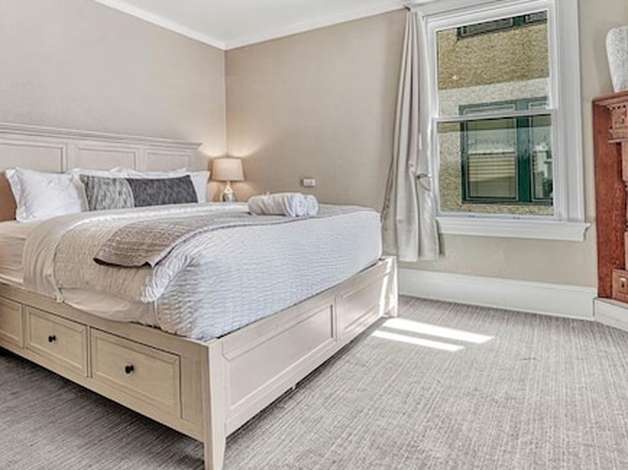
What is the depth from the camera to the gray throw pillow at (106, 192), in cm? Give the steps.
Edge pixels: (84, 193), (133, 193)
Physical size across the line of sight ~ 34.2 cm
Size in pixels = 133 - 84 = 49 px
Focal length ~ 420 px
Depth = focal length * physical size / size in pixels = 420 * 34.2 / 49 = 293.1 cm
